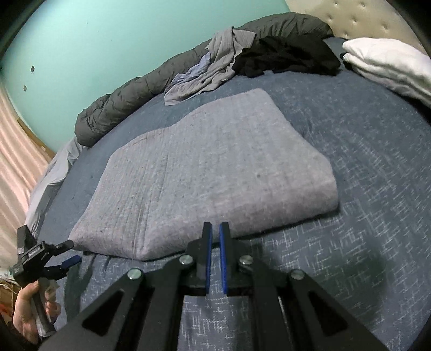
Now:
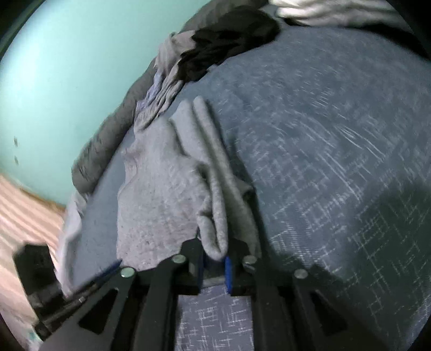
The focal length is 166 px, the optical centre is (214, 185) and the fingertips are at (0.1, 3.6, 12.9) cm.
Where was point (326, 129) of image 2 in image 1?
[376, 151]
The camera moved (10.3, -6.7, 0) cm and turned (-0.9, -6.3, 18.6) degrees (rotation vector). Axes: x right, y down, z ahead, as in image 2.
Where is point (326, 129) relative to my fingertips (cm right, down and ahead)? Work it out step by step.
Match in image 1: (376, 151)
Lens distortion: too large to triangulate
Depth by eye ≈ 11.6 cm
Right of the camera ≈ 9.8 cm
Down from the camera ≈ -4.9 cm
From the fingertips = (right, down, depth) − fingertips = (9.8, -4.9, 11.6) − (0.1, 3.6, 12.9) = (9.7, -8.5, -1.3) cm
Between the fingers? no
